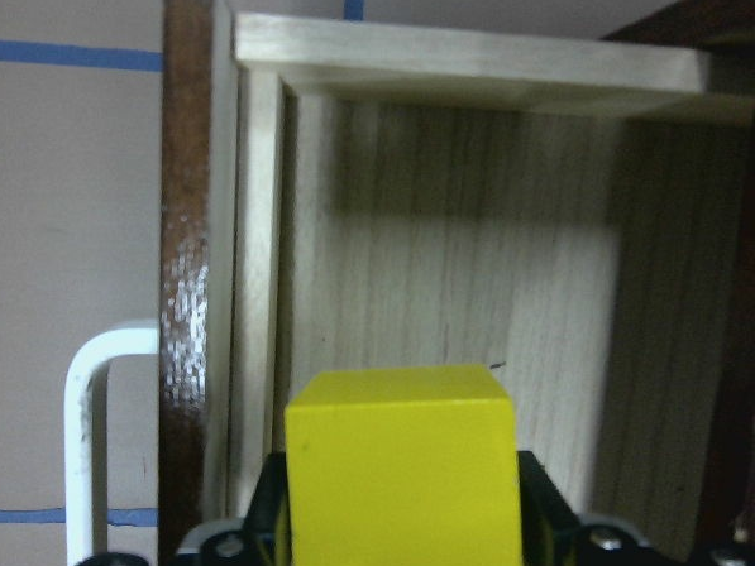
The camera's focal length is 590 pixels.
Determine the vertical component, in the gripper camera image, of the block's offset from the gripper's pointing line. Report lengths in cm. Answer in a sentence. The tool-frame vertical offset from the gripper line to the block comes out to 1.7 centimeters up.
